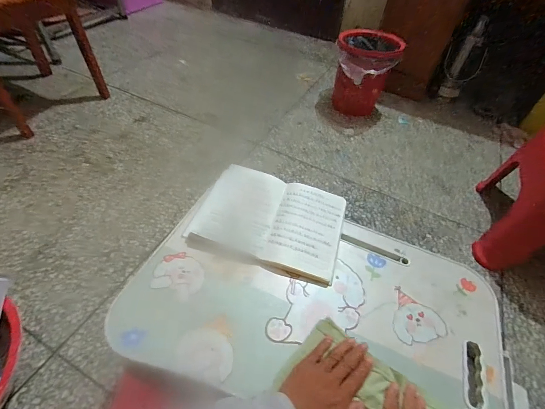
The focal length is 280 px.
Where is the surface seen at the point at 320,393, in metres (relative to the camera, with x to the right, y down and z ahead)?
(0.065, 0.256, 0.387)

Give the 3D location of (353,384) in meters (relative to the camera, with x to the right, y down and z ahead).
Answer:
(0.114, 0.251, 0.398)

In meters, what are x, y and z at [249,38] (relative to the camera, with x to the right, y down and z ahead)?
(-0.131, -0.955, 1.636)

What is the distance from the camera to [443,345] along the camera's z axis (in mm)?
455

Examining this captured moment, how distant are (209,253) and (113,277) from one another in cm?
36.1

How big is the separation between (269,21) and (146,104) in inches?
39.44

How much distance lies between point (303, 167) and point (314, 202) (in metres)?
0.475

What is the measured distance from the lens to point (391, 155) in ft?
3.614

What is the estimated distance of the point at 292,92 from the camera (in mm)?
1343

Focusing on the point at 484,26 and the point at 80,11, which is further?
the point at 80,11

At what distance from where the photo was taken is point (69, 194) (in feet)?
2.907

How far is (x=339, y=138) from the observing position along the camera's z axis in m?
1.143

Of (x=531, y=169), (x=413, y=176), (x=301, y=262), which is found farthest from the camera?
(x=413, y=176)

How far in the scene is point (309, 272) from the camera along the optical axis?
20.33 inches

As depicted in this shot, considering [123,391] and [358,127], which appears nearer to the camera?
[123,391]

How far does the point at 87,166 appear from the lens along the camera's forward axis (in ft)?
3.137

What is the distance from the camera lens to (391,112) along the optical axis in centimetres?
124.4

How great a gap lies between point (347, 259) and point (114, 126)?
39.33 inches

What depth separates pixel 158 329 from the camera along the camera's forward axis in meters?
0.421

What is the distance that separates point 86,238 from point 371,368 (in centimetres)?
78.1

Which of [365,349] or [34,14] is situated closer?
[365,349]

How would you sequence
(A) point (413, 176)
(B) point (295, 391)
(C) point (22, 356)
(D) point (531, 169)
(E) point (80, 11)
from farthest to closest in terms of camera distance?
(E) point (80, 11) > (A) point (413, 176) > (D) point (531, 169) > (C) point (22, 356) > (B) point (295, 391)

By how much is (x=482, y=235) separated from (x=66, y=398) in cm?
111.0
